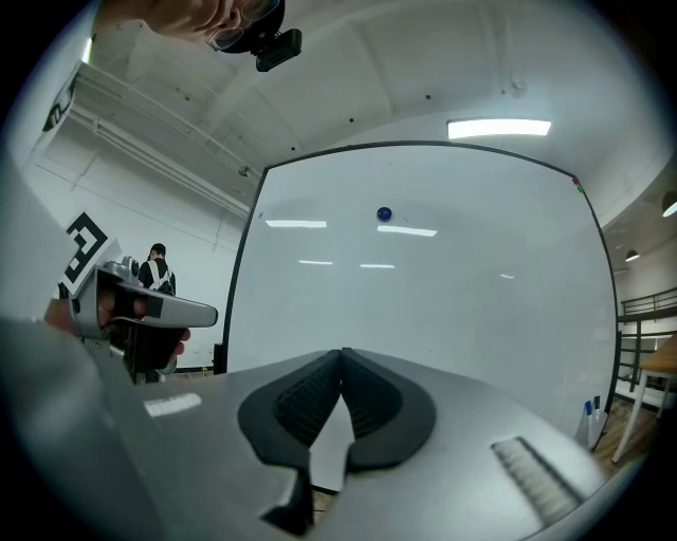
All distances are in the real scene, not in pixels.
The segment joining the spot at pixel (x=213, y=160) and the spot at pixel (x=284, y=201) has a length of 2.6 m.
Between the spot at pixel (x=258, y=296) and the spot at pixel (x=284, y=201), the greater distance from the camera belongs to the spot at pixel (x=284, y=201).
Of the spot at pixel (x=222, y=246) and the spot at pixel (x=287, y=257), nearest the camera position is the spot at pixel (x=287, y=257).
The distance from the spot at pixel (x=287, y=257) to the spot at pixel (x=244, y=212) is 2.5 m.
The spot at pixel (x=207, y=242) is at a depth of 2.1 m.
